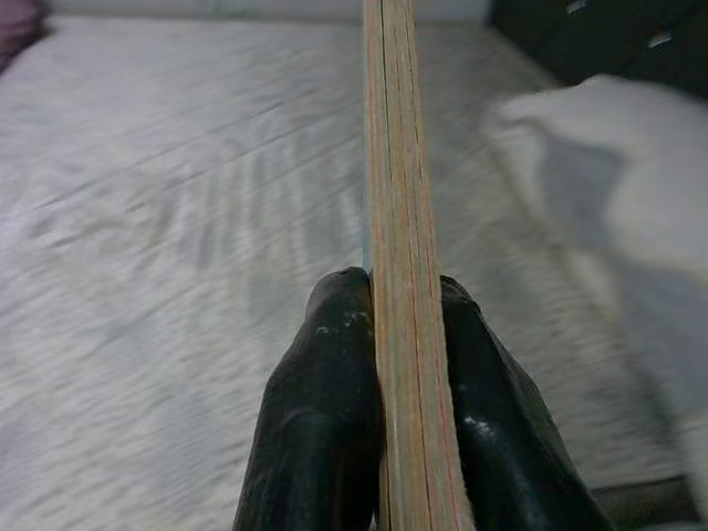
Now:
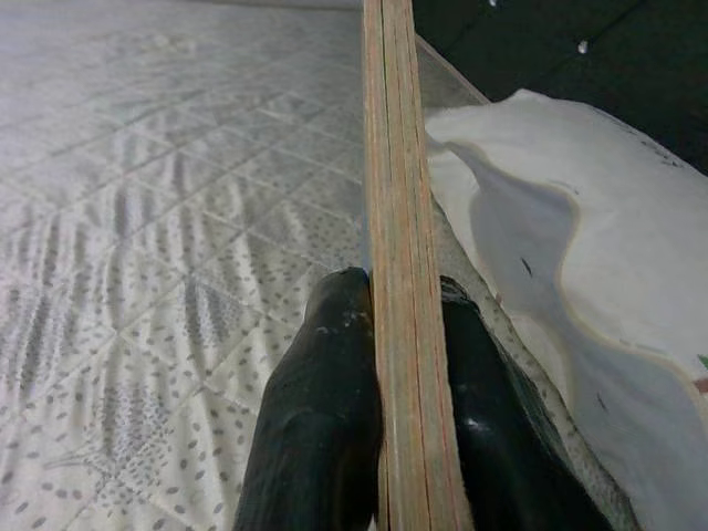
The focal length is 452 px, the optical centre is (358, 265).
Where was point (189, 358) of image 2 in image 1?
[309, 264]
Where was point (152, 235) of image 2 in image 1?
[282, 185]
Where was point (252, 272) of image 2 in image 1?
[356, 214]
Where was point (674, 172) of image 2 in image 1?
out of view
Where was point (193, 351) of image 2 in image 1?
[311, 260]
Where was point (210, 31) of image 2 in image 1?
[326, 42]
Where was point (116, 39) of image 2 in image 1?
[254, 50]
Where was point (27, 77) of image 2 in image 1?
[193, 80]
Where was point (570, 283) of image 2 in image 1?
[615, 219]
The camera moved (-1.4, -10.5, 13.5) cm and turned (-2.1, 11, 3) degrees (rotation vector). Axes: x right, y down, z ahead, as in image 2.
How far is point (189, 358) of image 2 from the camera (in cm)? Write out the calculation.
In image 1: (309, 264)
Lens distortion: small
Corrected for the turn = (309, 264) rotated by (2.1, -11, -3) degrees = (218, 252)
Shift in y = 252 − 358 = -106 px
Pixels from centre = 252 − 265 = -13 px
Depth = (focal length × move down − pixels from centre × move ahead) / shift = (452 × (-10.5) − (-13) × 13.5) / (-106) = (-4746 − (-175.5)) / (-106) = -4570.5 / (-106) = 43.1 cm
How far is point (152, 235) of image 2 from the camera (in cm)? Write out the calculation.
In image 1: (282, 185)
Lens distortion: small
Corrected for the turn = (282, 185) rotated by (2.1, -11, -3) degrees = (183, 170)
Shift in y = 170 − 235 = -65 px
Pixels from centre = 170 − 265 = -95 px
Depth = (focal length × move down − pixels from centre × move ahead) / shift = (452 × (-10.5) − (-95) × 13.5) / (-65) = (-4746 − (-1282.5)) / (-65) = -3463.5 / (-65) = 53.3 cm
